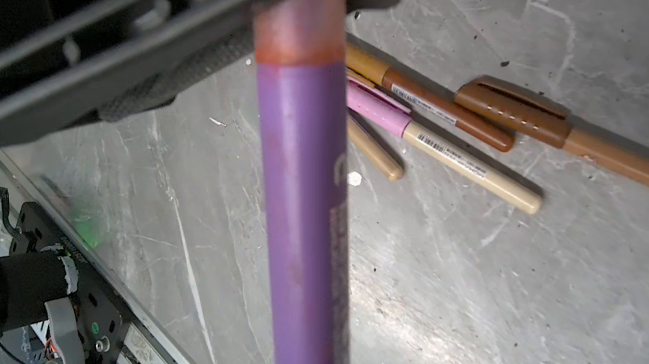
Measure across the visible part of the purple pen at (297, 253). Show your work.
Actual span: about 1.3 cm
Edges: (268, 254), (347, 253)
Apparent span = sqrt((347 - 268)^2 + (254 - 253)^2) = 79 px
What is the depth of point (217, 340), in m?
0.334
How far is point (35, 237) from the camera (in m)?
0.452
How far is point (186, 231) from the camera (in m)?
0.354
